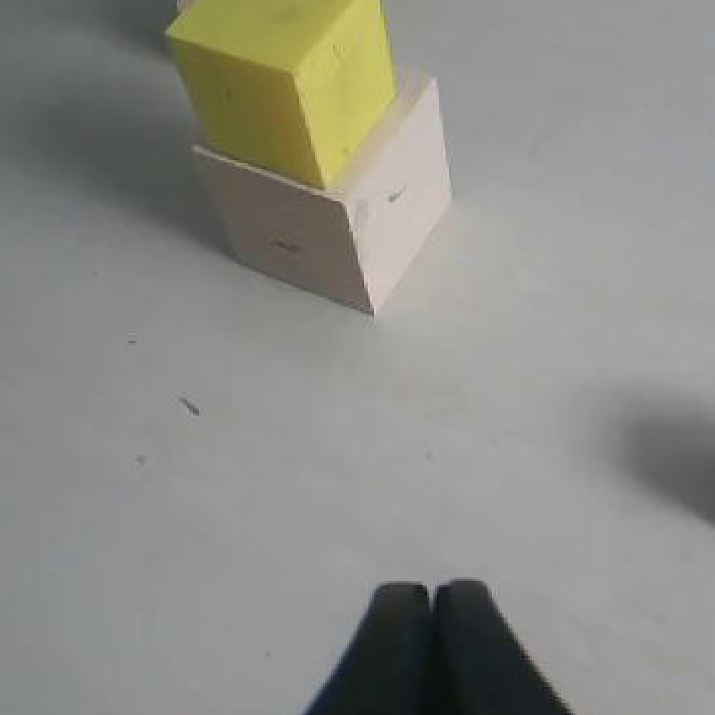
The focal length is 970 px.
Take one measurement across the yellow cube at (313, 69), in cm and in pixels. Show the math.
Actual size ~ 9.4 cm
Edge pixels: (175, 23), (393, 96)
Apparent size = sqrt((393 - 175)**2 + (96 - 23)**2) = 230 px
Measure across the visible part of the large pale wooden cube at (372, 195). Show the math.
Actual size ~ 11.2 cm
Edge pixels: (233, 248), (448, 167)
Apparent size = sqrt((448 - 233)**2 + (248 - 167)**2) = 230 px
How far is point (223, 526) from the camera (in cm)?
41.6
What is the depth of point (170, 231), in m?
0.511
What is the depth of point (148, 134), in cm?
55.1
